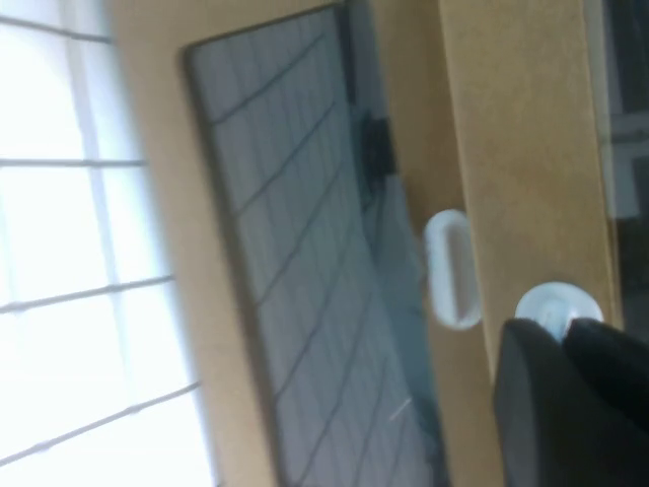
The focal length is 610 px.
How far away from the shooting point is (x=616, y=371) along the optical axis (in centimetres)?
9.4

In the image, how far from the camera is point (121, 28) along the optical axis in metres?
0.24

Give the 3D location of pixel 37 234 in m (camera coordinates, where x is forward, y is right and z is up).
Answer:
(0.220, -0.099, 0.006)

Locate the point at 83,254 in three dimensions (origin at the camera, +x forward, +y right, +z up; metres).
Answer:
(0.235, -0.089, -0.001)

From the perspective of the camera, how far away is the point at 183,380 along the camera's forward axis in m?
0.27

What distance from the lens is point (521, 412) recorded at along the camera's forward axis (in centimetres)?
8.7

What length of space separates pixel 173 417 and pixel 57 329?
0.07 meters

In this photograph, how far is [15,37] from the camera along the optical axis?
0.22 metres

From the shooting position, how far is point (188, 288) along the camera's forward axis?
0.26 metres

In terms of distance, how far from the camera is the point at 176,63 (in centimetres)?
23.5

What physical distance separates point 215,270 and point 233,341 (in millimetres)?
31

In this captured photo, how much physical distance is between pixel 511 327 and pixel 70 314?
172 mm

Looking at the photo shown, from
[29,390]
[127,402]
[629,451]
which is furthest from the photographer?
[127,402]

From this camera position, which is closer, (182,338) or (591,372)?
(591,372)

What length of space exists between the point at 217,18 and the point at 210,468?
192mm

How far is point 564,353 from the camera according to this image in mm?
101

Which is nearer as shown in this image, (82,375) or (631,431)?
(631,431)
